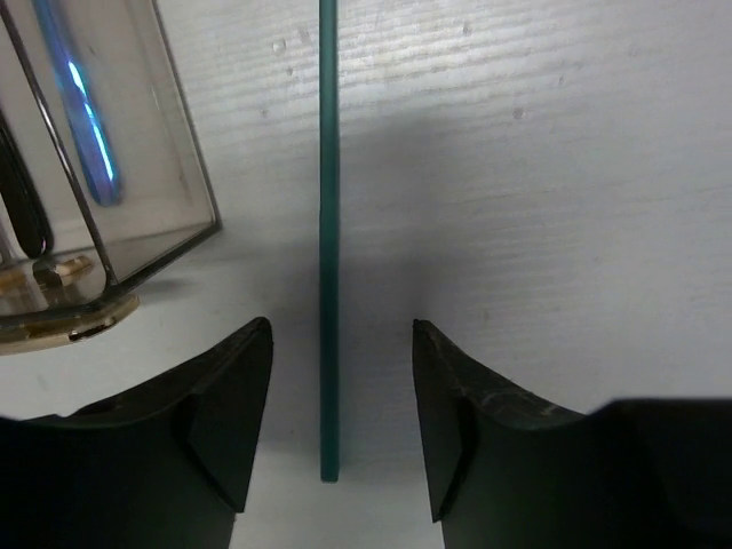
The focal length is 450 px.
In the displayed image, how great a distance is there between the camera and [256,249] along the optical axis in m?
0.15

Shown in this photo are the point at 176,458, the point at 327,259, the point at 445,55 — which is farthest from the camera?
the point at 327,259

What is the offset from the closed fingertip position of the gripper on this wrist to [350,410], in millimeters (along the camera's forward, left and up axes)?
(16, -3, -32)

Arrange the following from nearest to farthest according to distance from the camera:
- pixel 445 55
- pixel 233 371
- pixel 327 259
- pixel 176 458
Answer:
pixel 176 458, pixel 233 371, pixel 445 55, pixel 327 259

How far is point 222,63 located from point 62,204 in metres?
0.07

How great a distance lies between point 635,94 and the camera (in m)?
0.12

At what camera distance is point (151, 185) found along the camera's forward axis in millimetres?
141

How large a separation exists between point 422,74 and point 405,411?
0.11m

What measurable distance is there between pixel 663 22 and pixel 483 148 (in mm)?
55

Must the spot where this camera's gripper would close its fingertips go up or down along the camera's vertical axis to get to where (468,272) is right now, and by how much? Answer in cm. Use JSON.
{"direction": "up", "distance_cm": 1.9}

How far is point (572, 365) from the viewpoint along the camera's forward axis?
153 mm

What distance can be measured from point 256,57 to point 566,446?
5.01 inches

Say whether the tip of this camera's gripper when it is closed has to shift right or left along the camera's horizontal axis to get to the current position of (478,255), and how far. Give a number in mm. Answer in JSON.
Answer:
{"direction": "right", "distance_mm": 44}

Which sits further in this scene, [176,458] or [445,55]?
[445,55]

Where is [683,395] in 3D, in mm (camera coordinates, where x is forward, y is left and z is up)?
(154, -113, -40)

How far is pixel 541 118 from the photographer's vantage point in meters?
0.13

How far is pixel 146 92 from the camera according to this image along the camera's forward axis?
0.435 ft

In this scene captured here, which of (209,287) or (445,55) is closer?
(445,55)

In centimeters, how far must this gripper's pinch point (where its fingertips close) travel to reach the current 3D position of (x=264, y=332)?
2.7

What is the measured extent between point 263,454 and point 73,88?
0.14 m

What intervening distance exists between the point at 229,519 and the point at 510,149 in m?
0.12

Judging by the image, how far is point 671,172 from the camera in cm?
13.0

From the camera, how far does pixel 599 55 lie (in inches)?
4.80

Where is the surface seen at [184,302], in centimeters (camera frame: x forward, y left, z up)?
(15.7, 6.0, -0.8)

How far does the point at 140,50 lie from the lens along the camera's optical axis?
0.423 feet

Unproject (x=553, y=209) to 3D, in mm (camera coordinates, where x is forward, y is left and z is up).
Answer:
(136, -60, 21)

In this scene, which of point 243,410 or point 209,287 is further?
point 209,287
